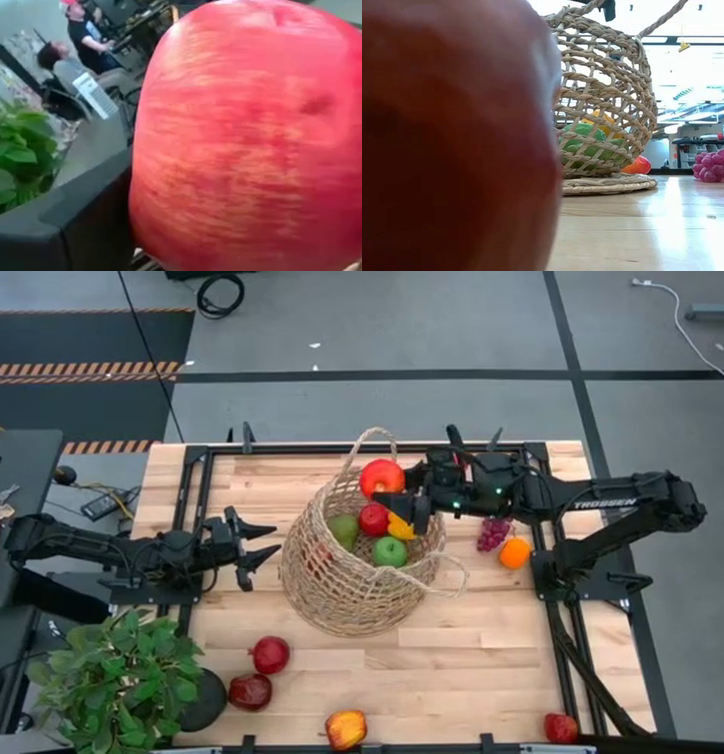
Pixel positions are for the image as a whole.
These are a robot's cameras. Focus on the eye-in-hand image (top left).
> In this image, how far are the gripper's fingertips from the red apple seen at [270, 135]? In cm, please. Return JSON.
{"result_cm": 4.2}
